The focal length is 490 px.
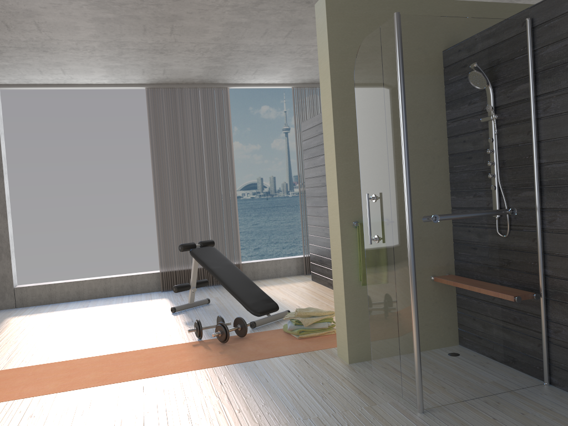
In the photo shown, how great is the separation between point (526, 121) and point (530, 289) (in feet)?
3.08

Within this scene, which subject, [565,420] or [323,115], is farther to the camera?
[323,115]

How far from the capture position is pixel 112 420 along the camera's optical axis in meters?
2.75

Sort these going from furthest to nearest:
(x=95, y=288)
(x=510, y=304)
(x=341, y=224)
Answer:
1. (x=95, y=288)
2. (x=341, y=224)
3. (x=510, y=304)

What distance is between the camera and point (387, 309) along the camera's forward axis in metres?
2.83

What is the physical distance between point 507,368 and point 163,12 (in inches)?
143

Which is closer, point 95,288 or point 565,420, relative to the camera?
point 565,420

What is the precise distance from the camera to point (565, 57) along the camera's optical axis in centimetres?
255

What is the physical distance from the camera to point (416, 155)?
2.54 metres

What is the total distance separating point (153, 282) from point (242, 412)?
4211 mm

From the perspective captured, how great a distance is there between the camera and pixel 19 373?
12.0 ft

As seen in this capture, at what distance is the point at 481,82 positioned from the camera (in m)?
2.65

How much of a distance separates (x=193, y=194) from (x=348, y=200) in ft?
12.3

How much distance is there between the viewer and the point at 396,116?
2570 millimetres

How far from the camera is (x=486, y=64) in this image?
265 cm

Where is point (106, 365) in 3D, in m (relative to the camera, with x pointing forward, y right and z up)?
(3.70, -1.34, -1.15)

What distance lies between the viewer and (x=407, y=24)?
2.51 metres

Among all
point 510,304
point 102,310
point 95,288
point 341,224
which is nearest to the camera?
point 510,304

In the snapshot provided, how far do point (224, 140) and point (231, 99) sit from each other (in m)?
31.7

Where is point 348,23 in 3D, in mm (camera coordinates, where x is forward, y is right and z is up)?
(3335, 434, 1284)

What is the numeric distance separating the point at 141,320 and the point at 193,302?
2.09 feet

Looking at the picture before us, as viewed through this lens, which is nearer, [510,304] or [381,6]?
[510,304]

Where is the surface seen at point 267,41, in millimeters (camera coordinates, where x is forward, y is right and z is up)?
(5024, -167, 1753)
